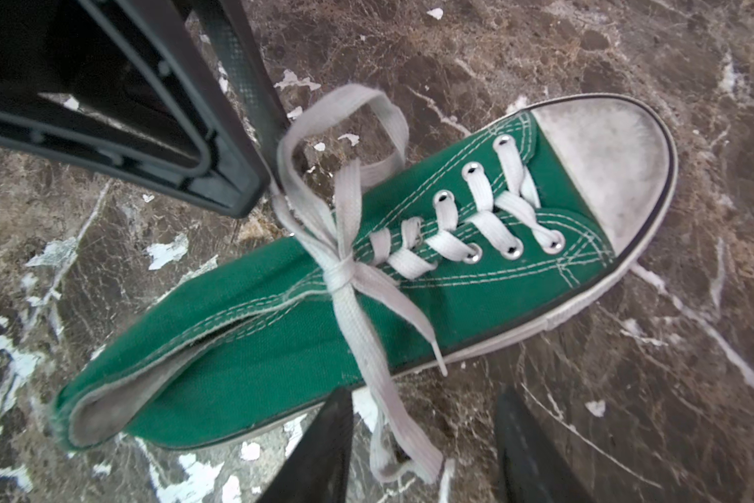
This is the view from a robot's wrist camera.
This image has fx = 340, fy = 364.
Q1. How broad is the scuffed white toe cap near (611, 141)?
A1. 4.8cm.

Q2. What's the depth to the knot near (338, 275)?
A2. 11.1cm.

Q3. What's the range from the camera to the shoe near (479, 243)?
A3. 14.2cm.

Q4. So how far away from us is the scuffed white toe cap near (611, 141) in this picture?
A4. 14.7cm.

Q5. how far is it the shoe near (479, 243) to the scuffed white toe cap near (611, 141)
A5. 7.1cm.

